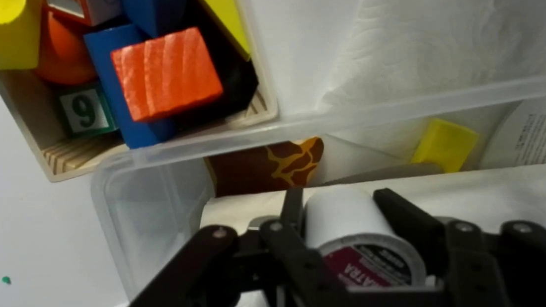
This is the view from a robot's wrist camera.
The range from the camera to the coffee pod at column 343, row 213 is 139 mm.
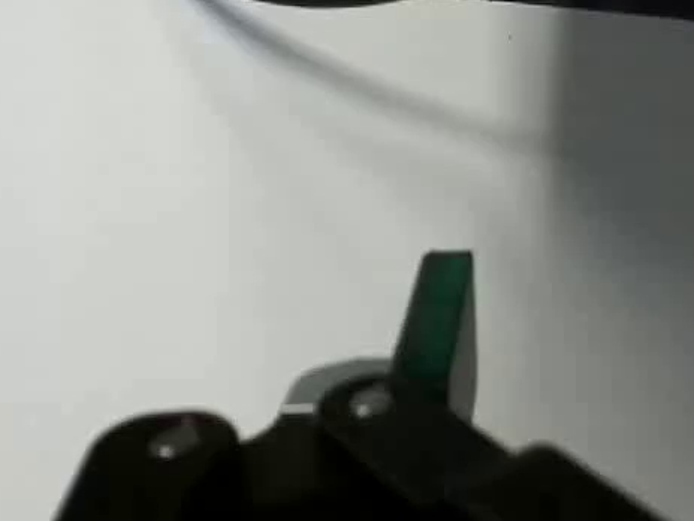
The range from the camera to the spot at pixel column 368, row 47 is 372 mm.
